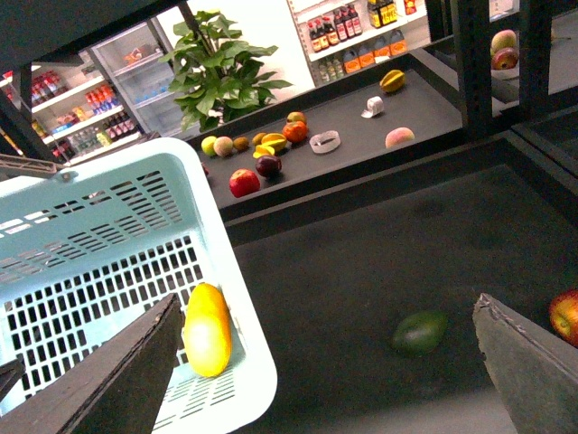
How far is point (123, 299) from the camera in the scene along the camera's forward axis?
517 millimetres

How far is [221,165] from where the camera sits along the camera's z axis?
1397 mm

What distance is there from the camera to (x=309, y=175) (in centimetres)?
95.1

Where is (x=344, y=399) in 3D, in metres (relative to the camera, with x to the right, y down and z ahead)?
(0.083, 0.269, 0.541)

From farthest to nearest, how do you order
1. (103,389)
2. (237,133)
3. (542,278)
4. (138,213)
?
(237,133)
(542,278)
(138,213)
(103,389)

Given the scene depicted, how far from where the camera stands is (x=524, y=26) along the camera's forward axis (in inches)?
28.27

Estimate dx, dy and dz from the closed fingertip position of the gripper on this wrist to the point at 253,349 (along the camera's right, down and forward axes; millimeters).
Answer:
(-40, 93, 223)

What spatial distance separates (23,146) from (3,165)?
0.71 metres

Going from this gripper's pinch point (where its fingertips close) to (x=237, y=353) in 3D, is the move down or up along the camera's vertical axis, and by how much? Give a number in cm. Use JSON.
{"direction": "down", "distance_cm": 15.0}

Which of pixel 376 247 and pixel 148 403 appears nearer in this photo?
pixel 148 403

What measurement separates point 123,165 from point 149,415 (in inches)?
12.98

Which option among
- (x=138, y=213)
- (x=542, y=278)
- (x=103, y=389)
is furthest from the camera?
(x=542, y=278)

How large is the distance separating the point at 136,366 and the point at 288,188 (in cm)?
90.4

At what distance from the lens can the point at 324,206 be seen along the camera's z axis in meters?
0.88

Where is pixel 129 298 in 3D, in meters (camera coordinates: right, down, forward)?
(-0.229, 0.111, 0.512)

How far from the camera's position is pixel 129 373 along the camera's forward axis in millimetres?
72

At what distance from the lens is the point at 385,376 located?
54.4 centimetres

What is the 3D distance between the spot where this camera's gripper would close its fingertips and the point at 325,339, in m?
0.57

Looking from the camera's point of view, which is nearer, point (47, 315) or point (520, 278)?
point (47, 315)

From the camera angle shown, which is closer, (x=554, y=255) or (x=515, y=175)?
(x=554, y=255)

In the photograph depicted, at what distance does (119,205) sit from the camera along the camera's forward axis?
41.9 cm

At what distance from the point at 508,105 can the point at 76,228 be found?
935 mm

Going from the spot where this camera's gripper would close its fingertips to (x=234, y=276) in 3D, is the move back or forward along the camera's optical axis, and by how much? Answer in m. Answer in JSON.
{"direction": "forward", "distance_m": 0.237}

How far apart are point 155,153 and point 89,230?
0.16m

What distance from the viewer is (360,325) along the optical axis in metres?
0.63

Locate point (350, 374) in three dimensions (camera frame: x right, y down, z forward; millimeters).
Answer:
(97, 243, 567)

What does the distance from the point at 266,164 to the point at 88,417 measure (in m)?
1.10
